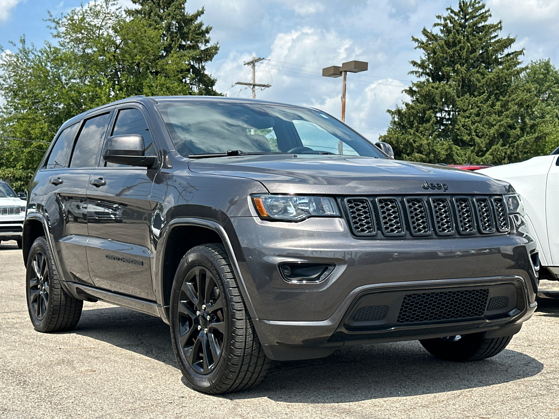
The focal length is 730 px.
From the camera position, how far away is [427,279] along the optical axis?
3.78m

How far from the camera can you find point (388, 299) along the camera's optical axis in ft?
12.3

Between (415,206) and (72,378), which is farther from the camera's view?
(72,378)

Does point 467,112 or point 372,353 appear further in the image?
point 467,112

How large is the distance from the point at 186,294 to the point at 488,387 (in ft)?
6.09

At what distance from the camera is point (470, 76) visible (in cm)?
4952

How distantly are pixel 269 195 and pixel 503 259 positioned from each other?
4.49ft

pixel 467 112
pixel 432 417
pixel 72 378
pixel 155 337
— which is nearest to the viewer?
pixel 432 417

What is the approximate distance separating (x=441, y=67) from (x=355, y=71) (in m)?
28.8

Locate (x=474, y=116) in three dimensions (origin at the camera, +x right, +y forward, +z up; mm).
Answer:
(13115, 49494, 6257)

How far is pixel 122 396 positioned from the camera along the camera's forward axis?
418 cm

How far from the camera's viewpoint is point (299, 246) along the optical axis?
11.9ft

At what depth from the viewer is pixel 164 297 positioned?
15.0ft

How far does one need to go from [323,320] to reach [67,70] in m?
43.1

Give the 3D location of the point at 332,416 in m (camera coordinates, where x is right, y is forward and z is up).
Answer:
(0.27, 3.74, -1.06)

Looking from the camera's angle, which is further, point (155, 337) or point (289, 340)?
point (155, 337)

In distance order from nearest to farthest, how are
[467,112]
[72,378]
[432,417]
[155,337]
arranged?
[432,417] < [72,378] < [155,337] < [467,112]

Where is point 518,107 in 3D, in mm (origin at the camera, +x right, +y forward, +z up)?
(15993, 49295, 6816)

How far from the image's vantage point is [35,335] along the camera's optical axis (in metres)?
6.22

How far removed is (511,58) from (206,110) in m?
49.5

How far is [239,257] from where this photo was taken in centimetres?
381

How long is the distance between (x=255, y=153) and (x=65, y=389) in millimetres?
1886

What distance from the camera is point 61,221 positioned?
601 cm
